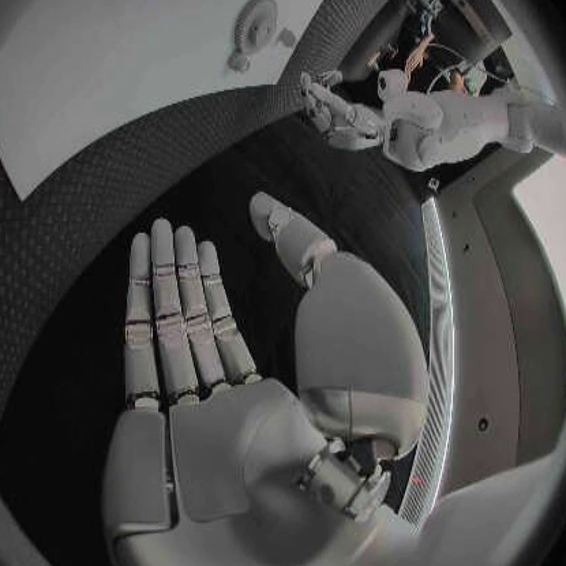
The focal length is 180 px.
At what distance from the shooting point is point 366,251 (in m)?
1.21

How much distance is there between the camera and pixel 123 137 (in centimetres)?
10.2

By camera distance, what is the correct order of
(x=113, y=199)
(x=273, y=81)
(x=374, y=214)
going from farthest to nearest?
1. (x=374, y=214)
2. (x=273, y=81)
3. (x=113, y=199)

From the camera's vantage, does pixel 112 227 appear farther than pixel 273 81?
No

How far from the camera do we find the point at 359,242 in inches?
46.74

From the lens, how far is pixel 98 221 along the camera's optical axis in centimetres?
13.1

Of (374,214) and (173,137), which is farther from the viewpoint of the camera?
(374,214)

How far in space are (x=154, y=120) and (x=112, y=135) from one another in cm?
4.7

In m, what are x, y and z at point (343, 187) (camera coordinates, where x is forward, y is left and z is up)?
(1.252, -0.450, 0.554)

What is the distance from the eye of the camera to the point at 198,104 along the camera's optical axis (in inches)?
6.34

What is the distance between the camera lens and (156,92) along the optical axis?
0.328ft

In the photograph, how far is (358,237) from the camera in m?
1.19

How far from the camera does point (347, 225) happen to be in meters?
1.15

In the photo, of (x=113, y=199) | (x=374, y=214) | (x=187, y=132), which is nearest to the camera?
(x=113, y=199)

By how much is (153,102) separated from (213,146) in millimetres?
167

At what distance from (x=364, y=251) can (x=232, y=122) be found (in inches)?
44.94

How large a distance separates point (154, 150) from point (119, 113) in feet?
0.23

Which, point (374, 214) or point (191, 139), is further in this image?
point (374, 214)

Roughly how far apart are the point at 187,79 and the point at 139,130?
0.202ft

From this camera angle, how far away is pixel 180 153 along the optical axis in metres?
0.20

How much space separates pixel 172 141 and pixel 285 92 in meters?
0.30

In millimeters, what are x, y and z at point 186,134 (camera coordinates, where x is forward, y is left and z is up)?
(181, 119, 151)

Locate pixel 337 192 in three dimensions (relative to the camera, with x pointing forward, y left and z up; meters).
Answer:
(1.191, -0.385, 0.492)
